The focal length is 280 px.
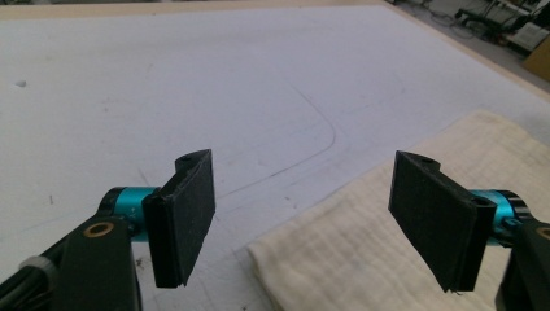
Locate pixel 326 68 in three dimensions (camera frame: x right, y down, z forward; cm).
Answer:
(5.3, -9.1, 29.3)

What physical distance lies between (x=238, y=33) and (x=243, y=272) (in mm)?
252

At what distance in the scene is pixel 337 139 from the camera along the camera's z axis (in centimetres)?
22.0

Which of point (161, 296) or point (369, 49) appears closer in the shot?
point (161, 296)

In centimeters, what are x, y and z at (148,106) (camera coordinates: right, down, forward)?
(-9.0, -3.5, 19.9)

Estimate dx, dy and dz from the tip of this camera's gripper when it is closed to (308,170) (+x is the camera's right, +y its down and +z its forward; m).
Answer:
(0.013, 0.003, 0.078)

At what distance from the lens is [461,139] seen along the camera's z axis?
0.257m

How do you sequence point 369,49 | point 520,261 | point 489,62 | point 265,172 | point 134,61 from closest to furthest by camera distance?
point 520,261 < point 265,172 < point 134,61 < point 369,49 < point 489,62

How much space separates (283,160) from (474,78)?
1.056ft

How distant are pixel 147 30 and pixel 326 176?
220 millimetres

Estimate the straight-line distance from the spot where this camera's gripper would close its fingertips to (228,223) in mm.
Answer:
60

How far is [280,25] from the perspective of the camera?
13.35 inches

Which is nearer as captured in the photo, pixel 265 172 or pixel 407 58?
pixel 265 172

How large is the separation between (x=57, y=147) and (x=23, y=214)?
1.73 inches

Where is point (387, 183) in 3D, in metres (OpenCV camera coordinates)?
(0.079, 0.020, 0.199)

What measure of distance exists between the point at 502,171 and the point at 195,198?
267 millimetres

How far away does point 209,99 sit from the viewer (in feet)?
0.718

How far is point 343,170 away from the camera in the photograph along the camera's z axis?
0.198 metres

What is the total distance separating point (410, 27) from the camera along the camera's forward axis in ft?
1.453

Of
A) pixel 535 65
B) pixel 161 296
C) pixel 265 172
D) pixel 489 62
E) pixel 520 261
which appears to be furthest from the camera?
pixel 535 65

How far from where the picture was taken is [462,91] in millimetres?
327

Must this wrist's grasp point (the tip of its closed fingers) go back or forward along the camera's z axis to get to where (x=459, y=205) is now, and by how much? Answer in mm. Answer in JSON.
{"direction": "back", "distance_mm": 43}

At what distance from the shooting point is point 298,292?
13.6 centimetres

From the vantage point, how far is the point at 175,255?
2.69 inches

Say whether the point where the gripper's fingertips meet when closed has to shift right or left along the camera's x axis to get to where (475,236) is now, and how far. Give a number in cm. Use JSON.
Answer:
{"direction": "right", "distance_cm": 3.8}

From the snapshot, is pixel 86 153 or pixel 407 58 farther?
pixel 407 58

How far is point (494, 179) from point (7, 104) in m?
0.355
